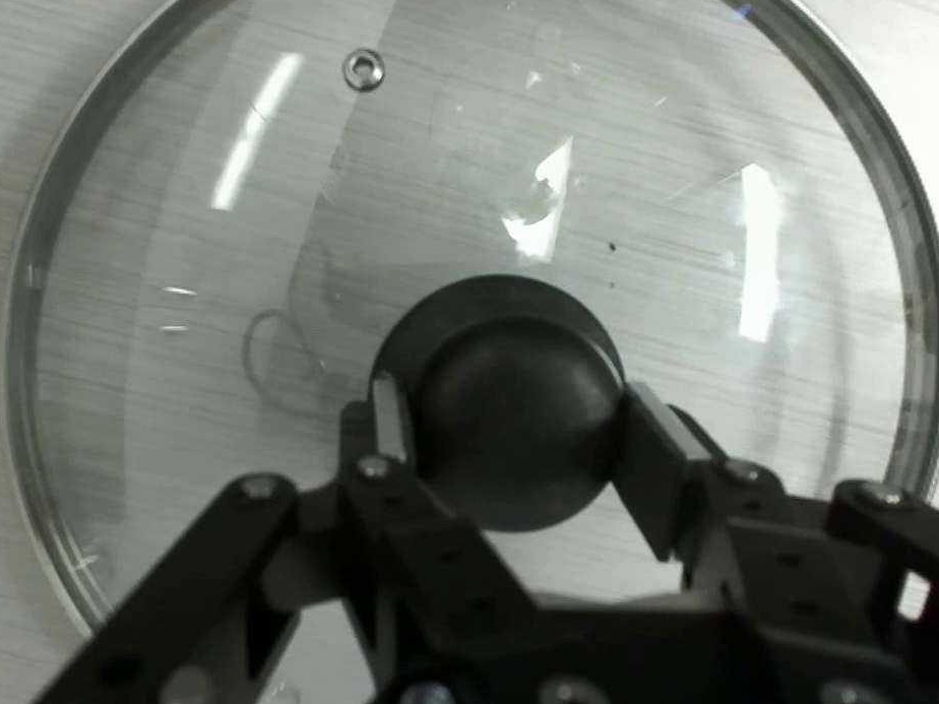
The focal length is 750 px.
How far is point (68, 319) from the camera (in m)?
0.220
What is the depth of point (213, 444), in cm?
22.7
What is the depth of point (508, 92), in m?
0.217
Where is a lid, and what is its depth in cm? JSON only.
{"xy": [348, 141], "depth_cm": 21.7}
